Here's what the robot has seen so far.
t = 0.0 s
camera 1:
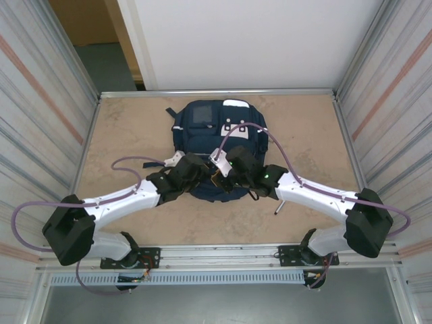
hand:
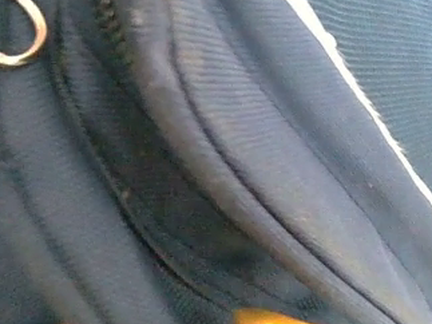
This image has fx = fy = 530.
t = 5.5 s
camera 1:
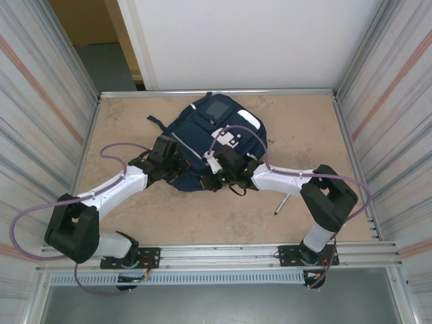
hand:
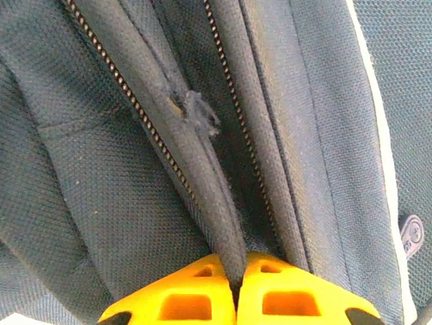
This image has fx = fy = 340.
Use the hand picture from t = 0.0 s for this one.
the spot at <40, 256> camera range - 7.2 centimeters
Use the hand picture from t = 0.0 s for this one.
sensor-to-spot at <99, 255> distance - 7.4 centimeters
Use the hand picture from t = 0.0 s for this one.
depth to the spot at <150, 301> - 7.6 centimeters
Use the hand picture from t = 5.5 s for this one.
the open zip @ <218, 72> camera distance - 8.0 centimeters
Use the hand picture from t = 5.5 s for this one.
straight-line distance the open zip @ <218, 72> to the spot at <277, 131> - 2.0 centimeters
